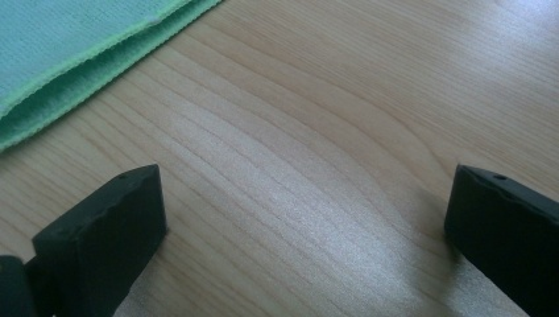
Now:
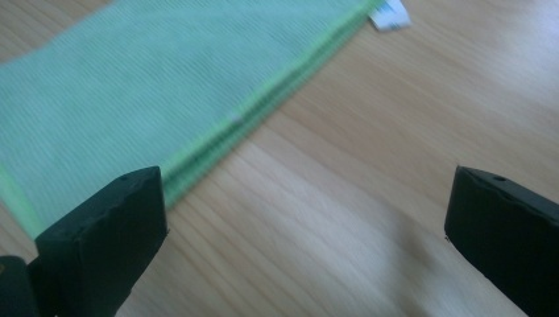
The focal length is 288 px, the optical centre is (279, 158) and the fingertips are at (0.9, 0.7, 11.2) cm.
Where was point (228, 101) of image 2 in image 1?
[147, 6]
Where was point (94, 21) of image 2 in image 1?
out of view
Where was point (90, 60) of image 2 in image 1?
out of view
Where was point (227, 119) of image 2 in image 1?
[144, 21]
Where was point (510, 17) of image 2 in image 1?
out of view
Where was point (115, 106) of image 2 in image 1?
[26, 12]
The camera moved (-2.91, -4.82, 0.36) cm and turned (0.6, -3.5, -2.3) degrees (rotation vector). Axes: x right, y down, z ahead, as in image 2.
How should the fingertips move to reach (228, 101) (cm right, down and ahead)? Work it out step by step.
Same point in image 1: (147, 6)
Lens distortion: small
With the camera's turn undone = (147, 6) rotated by (-0.6, 3.5, 2.3) degrees = (174, 9)
Disparity in y = 9 - 101 = -92 px
Pixels from centre = 9 - 158 = -149 px
Depth = (focal length * move down - pixels from centre * move ahead) / disparity = (288 * (-4.82) - (-149) * 0.36) / (-92) = (-1388.16 - (-53.64)) / (-92) = -1334.52 / (-92) = 14.5 cm
Right of the camera = (x - centre x) * depth / focal length = (228 - 279) * 14.5 / 288 = -2.6 cm
Down from the camera = (y - centre y) * depth / focal length = (101 - 158) * 14.5 / 288 = -2.9 cm
Offset = (right, down, depth) - fingertips = (-2.6, -2.9, 14.5) - (0.9, 0.7, 11.2) = (-3.5, -3.6, 3.3) cm
Between the fingers? no
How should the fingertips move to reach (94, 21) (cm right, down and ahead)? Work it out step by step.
Same point in image 1: out of view, so can't triangulate
Depth by eye ~ 17.2 cm
Right of the camera ~ -11.2 cm
Down from the camera ~ -8.2 cm
Offset = (right, down, depth) - fingertips = (-11.2, -8.2, 17.2) - (0.9, 0.7, 11.2) = (-12.1, -8.9, 6.0) cm
Between the fingers? no
